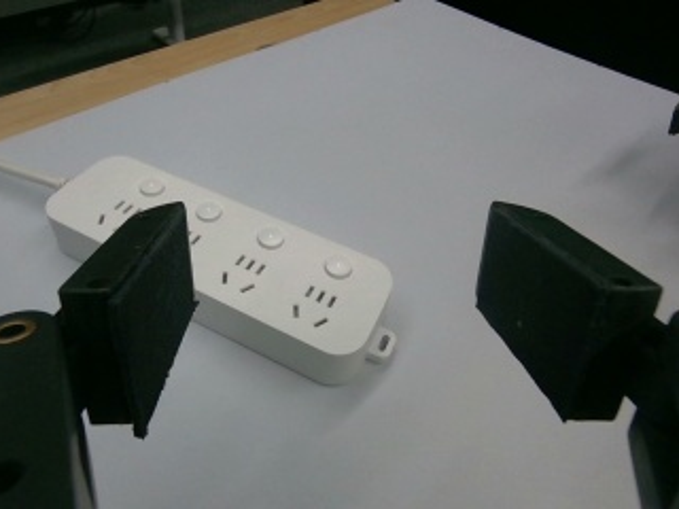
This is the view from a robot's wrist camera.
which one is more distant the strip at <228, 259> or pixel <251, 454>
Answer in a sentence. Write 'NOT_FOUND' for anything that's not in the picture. The strip at <228, 259> is the farther one.
